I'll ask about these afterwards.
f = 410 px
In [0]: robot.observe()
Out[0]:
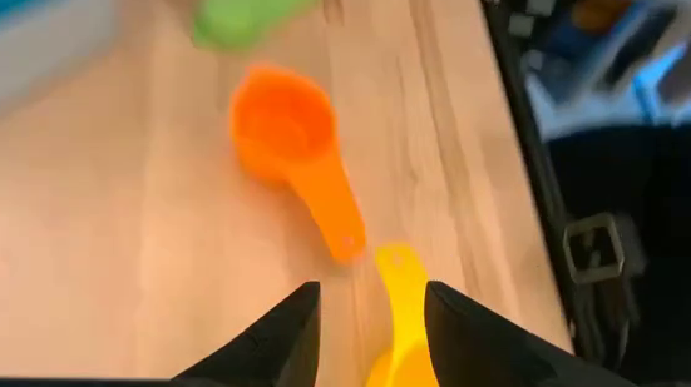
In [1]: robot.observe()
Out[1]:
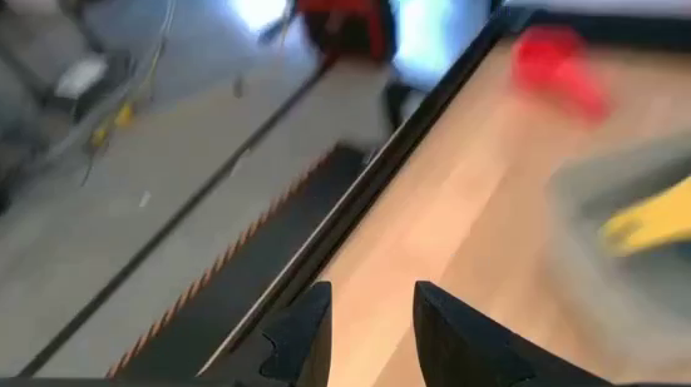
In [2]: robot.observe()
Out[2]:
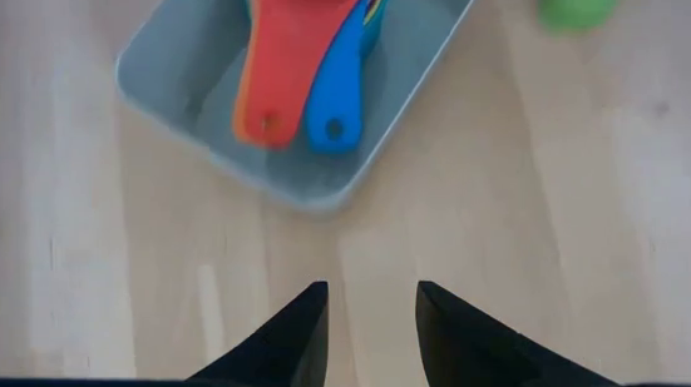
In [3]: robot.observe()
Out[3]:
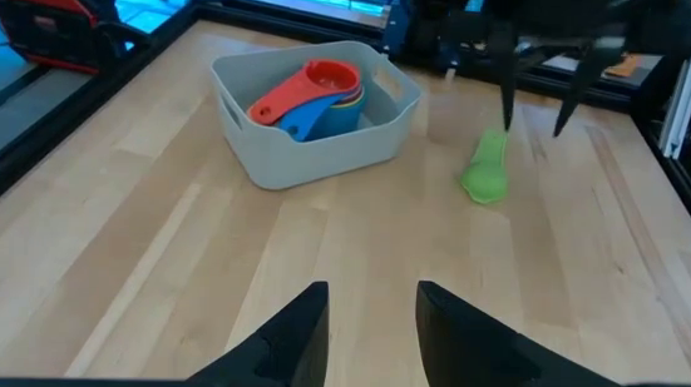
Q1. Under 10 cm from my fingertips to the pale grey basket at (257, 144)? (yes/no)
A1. no

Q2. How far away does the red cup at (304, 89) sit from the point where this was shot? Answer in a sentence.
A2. The red cup at (304, 89) appears at a camera distance of 42.3 cm.

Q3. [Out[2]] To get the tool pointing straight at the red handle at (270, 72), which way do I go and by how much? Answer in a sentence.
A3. The sideways and vertical offset from the gripper's axis to the red handle at (270, 72) is 4.4 cm left and 5.9 cm up.

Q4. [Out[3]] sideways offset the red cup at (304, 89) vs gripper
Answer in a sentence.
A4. Compared with the fingertips, the red cup at (304, 89) sits off to the side by 4.2 cm left.

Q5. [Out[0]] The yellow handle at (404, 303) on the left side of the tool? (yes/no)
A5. no

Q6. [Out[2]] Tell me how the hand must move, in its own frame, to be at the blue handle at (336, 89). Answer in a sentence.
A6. Measured from the fingertips in the gripper frame, the blue handle at (336, 89) lies 0.9 cm left, 5.0 cm up and 13.3 cm forward.

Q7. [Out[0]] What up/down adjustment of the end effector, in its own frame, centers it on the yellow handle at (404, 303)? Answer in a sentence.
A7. From the hand camera's perspective, the yellow handle at (404, 303) is offset from the gripper centerline by 7.5 cm down.

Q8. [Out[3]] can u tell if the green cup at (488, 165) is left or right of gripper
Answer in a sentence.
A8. Aligning the TCP with the green cup at (488, 165) requires a shift to the right.

